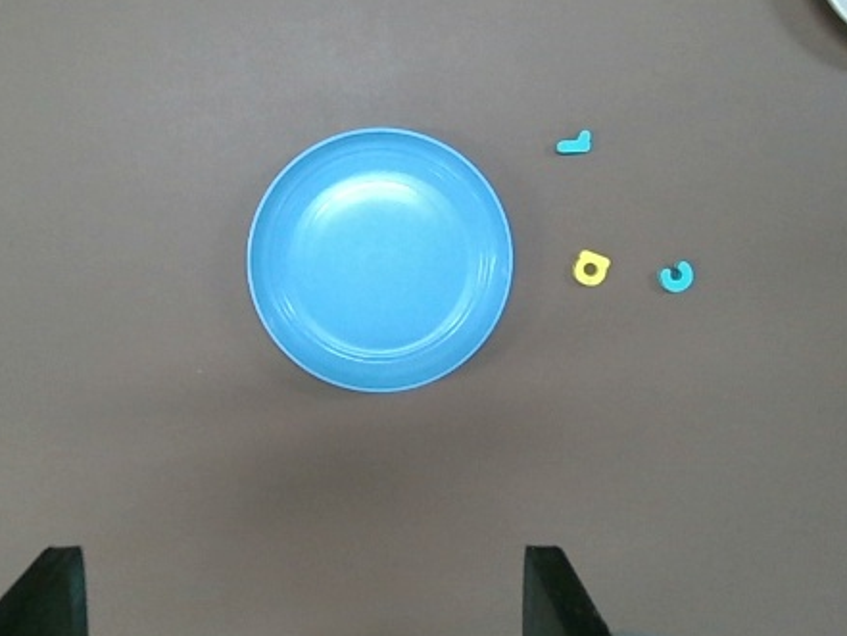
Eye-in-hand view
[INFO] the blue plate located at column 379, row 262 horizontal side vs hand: Right
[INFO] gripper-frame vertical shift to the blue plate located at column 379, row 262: Up: 41 mm
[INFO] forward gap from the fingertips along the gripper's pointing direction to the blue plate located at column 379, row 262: 413 mm
